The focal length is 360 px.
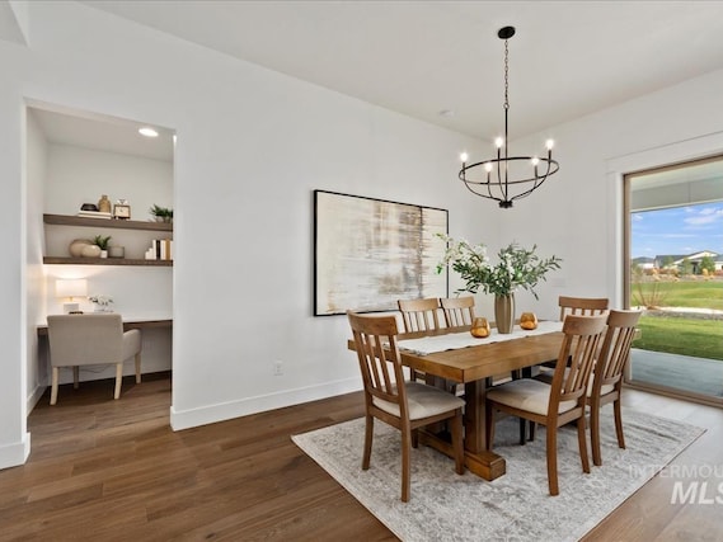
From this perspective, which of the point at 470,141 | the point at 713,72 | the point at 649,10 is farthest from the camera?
the point at 470,141

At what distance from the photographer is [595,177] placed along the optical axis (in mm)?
4046

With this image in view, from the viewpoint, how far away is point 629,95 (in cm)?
362

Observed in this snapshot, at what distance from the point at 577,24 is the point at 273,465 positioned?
3.73 metres

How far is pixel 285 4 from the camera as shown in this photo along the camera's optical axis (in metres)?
2.53

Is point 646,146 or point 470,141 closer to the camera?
point 646,146

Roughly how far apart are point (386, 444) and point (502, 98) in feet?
11.4

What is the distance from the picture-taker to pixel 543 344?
234cm

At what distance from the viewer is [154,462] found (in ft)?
8.08

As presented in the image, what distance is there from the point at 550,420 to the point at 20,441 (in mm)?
3288

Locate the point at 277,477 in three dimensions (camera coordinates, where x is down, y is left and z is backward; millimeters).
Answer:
(1253, 503, -2234)

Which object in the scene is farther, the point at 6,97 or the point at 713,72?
the point at 713,72

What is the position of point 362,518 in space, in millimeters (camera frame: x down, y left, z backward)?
(1247, -10, -1838)

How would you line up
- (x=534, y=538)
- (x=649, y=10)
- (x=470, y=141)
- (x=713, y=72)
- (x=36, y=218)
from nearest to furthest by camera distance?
(x=534, y=538)
(x=649, y=10)
(x=713, y=72)
(x=36, y=218)
(x=470, y=141)

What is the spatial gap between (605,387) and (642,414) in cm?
115

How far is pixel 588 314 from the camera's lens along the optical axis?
10.9 feet

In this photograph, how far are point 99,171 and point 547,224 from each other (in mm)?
5544

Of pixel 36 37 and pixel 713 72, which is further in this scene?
pixel 713 72

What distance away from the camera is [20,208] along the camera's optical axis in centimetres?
247

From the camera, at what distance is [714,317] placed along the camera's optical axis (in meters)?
3.30

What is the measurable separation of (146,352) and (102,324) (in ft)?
4.00

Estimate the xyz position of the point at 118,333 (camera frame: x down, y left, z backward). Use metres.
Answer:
(0.61, 2.38, -3.70)

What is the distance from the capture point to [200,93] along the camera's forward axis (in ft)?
10.1
